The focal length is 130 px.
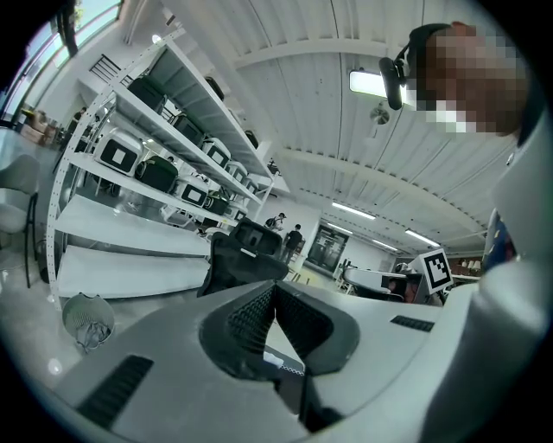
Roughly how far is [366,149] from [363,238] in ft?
13.154

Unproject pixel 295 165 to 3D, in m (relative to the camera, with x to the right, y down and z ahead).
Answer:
(0.533, -1.392, 3.300)

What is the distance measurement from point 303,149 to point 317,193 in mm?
2042

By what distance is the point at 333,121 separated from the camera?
1.575 m

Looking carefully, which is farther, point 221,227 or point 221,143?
point 221,227

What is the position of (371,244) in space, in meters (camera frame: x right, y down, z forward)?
(3.898, 1.063, 4.483)

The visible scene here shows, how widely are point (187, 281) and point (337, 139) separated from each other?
9.814 ft

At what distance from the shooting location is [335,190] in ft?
11.623

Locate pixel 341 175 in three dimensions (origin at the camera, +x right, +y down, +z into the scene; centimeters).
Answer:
(153.7, -98.8, 273.3)

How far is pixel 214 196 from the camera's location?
4.467ft

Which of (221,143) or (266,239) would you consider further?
(221,143)

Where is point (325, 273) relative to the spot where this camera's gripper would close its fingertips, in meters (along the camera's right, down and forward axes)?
(2.030, 2.211, 4.739)

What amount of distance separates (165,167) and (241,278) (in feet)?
3.445

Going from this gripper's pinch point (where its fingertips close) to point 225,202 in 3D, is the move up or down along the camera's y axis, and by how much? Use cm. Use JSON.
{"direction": "up", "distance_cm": 24.6}

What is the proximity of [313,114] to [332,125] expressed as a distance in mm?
330

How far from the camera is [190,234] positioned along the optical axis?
5.043 feet

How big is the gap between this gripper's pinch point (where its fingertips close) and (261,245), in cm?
66.7

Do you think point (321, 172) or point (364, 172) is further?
point (321, 172)

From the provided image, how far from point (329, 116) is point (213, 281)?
2.405 m

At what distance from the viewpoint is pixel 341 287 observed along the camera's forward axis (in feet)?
14.221

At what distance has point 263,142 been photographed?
239.4 centimetres

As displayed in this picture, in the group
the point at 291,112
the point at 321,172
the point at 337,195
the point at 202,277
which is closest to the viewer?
the point at 202,277

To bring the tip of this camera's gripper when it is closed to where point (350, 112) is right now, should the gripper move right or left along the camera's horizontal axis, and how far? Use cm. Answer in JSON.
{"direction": "right", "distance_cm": 99.1}

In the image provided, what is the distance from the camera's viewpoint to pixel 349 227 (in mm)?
4713

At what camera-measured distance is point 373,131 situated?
3.938 ft

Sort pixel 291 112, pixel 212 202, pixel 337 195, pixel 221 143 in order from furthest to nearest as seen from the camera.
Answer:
pixel 337 195 → pixel 291 112 → pixel 212 202 → pixel 221 143

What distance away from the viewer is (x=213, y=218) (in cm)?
128.6
